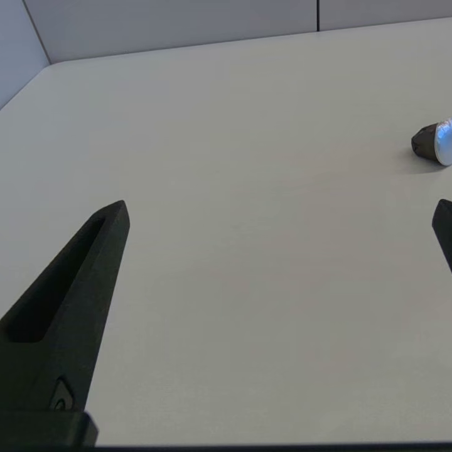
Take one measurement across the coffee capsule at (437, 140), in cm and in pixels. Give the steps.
True size ≈ 3.4 cm
Edges: (432, 124), (447, 166)
Size in pixels = √((447 - 432)² + (166 - 124)²) = 45 px
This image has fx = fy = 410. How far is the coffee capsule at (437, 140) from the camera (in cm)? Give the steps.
Depth = focal length · true size / size in pixels = 410 · 3.4 / 45 = 31.0 cm
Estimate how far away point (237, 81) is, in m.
0.481
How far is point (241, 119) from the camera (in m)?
0.407
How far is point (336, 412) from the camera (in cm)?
17.9
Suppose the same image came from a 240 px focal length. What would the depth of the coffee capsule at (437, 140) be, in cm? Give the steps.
Depth = focal length · true size / size in pixels = 240 · 3.4 / 45 = 18.1 cm
